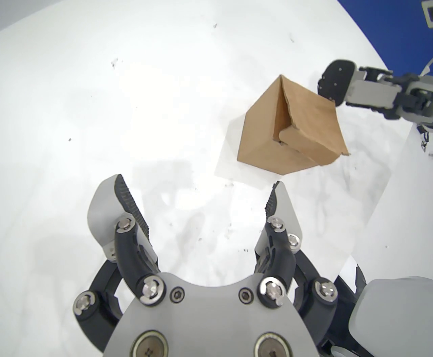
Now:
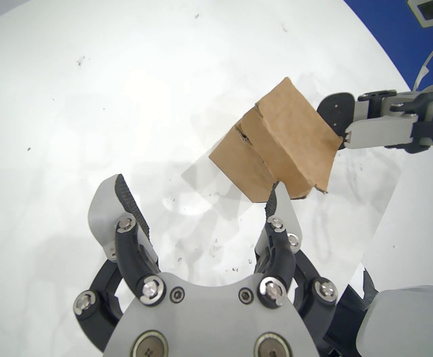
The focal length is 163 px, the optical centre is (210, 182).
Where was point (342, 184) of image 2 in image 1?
[338, 182]
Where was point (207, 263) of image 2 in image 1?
[223, 246]
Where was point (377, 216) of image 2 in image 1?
[369, 212]
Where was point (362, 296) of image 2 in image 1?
[354, 291]
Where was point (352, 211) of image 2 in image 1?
[347, 206]
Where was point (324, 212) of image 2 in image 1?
[322, 206]
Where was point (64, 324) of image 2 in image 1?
hidden
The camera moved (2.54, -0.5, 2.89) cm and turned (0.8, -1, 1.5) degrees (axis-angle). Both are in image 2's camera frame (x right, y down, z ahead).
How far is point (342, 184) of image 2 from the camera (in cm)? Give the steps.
Match in image 1: (338, 182)
Lens distortion: too large to triangulate
Depth ≈ 24.9 cm
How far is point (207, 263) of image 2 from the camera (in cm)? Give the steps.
Match in image 1: (223, 246)
Lens distortion: small
Corrected for the turn = (223, 246) rotated by (-0.8, 1, -1.5) degrees = (228, 248)
Shift in x = 228 - 207 = 21 px
Pixels from centre = 228 - 210 = 18 px
Depth = (focal length · move right - pixels from centre · move ahead) / shift = (163 · 2.54 - 18 · 2.89) / 21 = (414.02 - 52.02) / 21 = 362 / 21 = 17.2 cm
